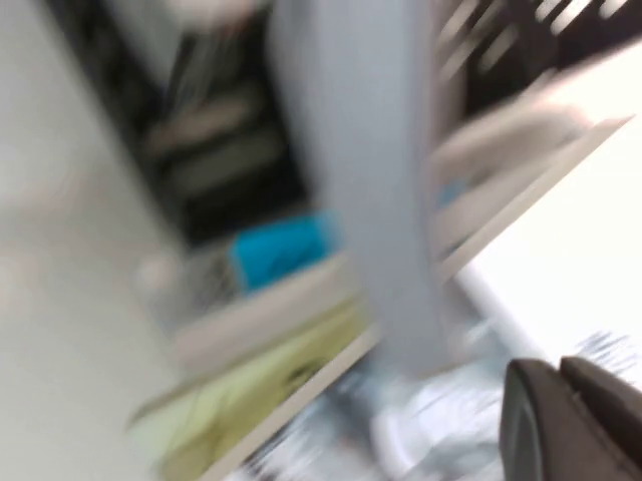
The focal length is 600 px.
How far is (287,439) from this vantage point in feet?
0.67

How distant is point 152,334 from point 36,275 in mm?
64

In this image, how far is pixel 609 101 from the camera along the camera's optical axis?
0.31m

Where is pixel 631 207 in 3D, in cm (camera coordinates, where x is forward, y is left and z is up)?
(26.9, -13.8, 1.8)

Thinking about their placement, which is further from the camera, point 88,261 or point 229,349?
point 88,261

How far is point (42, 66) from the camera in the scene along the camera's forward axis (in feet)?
0.98

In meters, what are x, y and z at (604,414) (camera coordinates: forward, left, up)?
(0.092, -0.043, -0.025)

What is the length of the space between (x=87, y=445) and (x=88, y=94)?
0.584ft

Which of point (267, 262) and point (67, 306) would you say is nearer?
point (267, 262)

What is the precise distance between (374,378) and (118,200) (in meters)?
0.17

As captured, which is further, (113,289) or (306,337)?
(113,289)

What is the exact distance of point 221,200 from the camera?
0.909 feet

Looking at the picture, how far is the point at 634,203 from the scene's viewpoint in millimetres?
270

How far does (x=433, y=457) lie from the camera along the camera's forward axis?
22.1cm

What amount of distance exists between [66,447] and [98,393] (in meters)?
0.03

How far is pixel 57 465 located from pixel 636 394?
29.2cm

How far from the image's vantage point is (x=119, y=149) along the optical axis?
0.31 meters

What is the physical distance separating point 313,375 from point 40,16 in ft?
0.74

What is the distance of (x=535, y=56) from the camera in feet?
0.96

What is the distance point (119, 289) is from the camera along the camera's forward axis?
314 mm

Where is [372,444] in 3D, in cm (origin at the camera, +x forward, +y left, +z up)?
(21.4, -1.9, -6.9)
